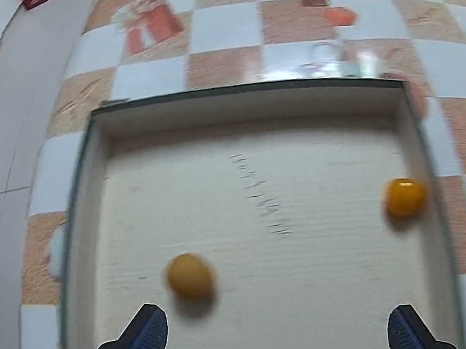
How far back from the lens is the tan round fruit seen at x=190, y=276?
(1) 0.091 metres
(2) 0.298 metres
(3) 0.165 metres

(3) 0.165 metres

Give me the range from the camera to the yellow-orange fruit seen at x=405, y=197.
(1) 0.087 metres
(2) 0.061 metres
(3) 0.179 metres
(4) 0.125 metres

(3) 0.179 metres

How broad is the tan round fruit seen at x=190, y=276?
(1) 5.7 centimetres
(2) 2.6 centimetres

(2) 2.6 centimetres

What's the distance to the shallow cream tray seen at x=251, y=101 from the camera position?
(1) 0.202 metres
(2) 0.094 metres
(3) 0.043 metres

(1) 0.202 metres

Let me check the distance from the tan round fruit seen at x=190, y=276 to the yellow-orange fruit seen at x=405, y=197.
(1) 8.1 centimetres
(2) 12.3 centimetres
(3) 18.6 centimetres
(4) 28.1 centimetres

(2) 12.3 centimetres

